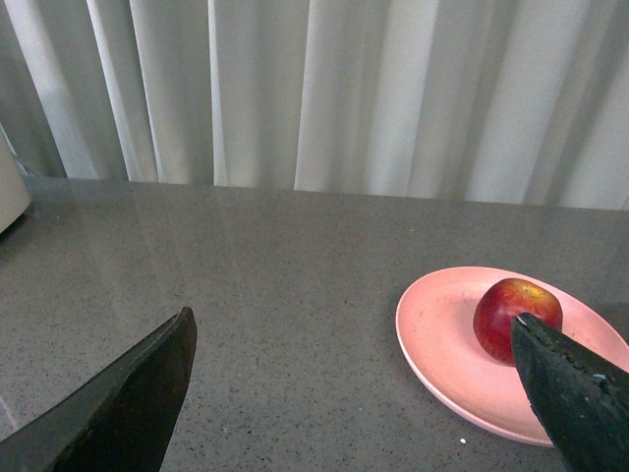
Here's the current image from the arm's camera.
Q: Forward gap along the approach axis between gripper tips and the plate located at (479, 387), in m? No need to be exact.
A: roughly 0.17 metres
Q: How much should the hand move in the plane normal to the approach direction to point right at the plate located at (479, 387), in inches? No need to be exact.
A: right by 6 inches, down by 9 inches
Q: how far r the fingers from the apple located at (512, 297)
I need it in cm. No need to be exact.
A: roughly 32 centimetres
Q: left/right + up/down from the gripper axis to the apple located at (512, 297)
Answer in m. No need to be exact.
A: right by 0.18 metres, down by 0.16 metres
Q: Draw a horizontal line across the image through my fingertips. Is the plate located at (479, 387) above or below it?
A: below
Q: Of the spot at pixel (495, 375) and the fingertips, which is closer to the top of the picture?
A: the fingertips
